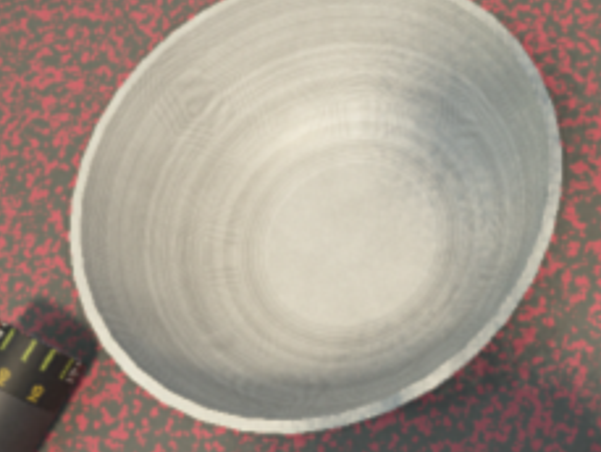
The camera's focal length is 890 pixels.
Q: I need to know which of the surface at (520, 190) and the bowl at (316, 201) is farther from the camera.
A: The bowl at (316, 201).
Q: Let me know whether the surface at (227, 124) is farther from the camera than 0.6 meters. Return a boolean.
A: False
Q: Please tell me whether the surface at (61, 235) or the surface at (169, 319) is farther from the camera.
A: The surface at (61, 235).
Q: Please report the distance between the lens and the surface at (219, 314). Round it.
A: 0.28 meters.
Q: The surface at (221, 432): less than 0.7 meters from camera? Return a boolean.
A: True
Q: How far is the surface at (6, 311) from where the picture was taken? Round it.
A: 0.32 meters.
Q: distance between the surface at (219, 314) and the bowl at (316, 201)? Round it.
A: 0.05 meters.
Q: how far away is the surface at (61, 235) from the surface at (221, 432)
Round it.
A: 0.10 meters.
